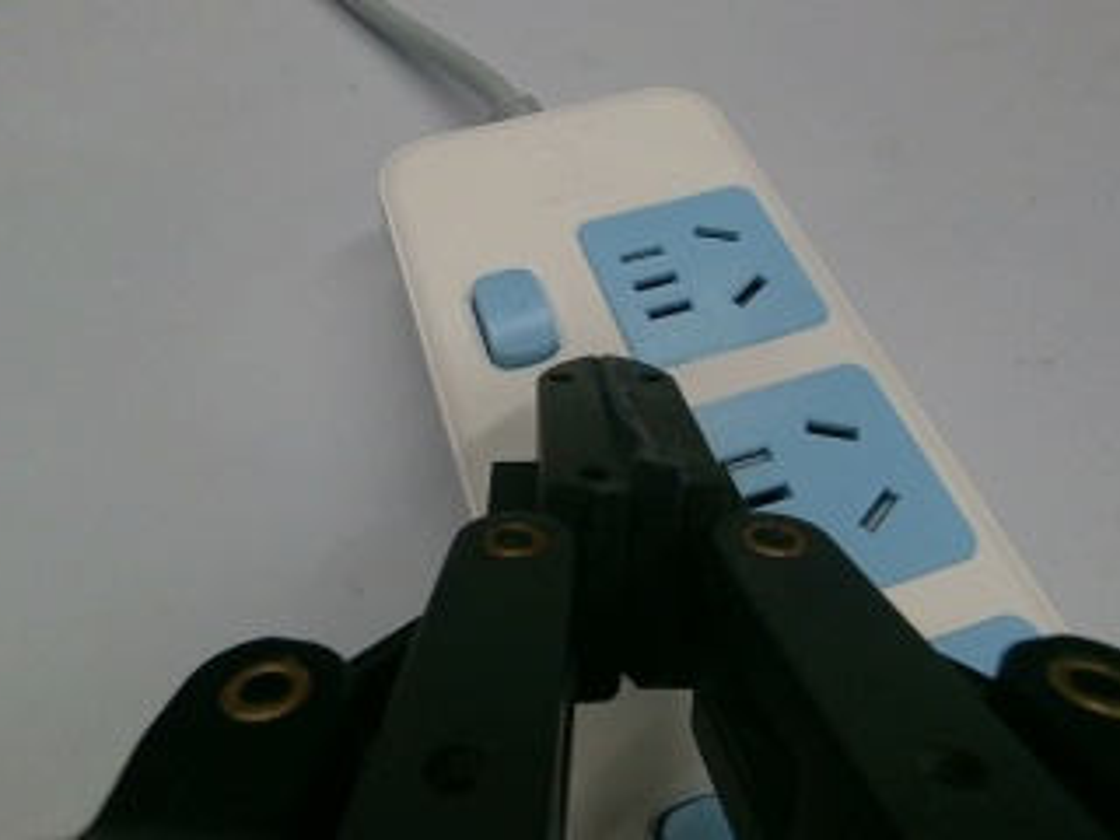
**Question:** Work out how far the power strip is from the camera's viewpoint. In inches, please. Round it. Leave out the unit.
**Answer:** 5

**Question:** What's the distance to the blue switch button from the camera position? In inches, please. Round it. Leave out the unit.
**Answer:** 5

